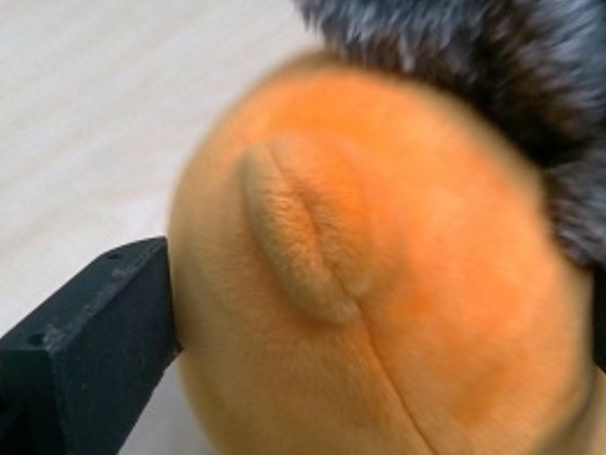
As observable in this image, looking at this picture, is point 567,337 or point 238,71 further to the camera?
point 238,71

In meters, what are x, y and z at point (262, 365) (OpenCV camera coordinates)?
(-0.006, 0.022, 0.083)

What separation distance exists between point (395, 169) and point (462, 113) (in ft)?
0.062

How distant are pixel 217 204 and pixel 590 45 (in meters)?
0.067

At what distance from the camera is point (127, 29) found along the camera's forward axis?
307mm

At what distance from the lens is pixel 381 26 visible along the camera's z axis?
0.303 ft

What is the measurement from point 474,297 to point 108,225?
163mm

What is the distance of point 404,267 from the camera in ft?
0.245

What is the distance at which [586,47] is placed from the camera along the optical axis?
8.0 cm

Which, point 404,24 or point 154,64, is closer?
point 404,24

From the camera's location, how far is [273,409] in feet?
0.276

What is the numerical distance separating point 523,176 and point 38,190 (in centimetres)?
19.9

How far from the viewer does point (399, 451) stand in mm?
76

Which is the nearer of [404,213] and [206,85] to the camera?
[404,213]

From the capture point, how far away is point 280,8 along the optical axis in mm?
342

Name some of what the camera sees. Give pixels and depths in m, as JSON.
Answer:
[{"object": "grey furry cloth", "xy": [562, 78], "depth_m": 0.083}, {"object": "orange plush toy", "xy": [367, 299], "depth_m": 0.072}]

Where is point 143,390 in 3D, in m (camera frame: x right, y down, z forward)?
(-0.027, 0.027, 0.086)

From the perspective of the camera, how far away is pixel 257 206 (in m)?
0.075
